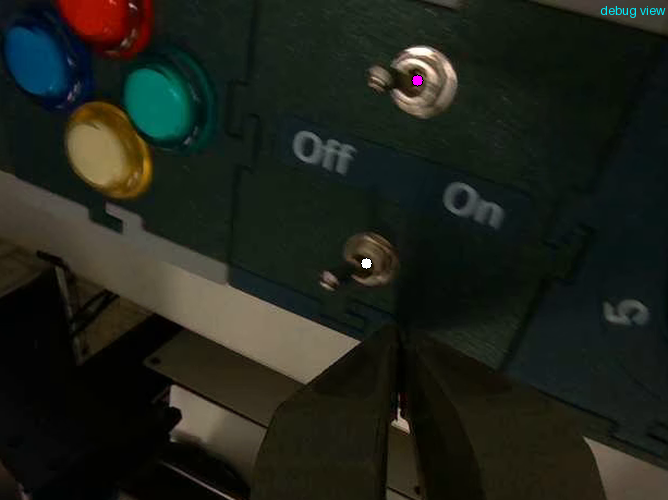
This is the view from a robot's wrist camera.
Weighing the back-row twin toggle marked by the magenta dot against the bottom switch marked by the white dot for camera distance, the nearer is the back-row twin toggle.
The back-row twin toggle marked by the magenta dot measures 2 centimeters across.
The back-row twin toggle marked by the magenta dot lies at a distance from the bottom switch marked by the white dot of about 6 centimeters.
